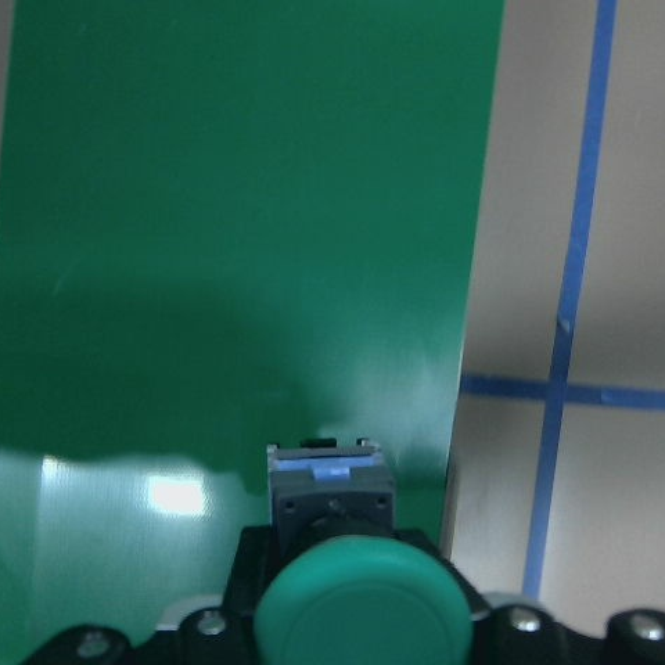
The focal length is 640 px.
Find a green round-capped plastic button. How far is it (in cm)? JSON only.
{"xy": [360, 599], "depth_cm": 11.1}
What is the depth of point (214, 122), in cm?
19.3
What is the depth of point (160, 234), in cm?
19.3
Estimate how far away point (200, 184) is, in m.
0.194
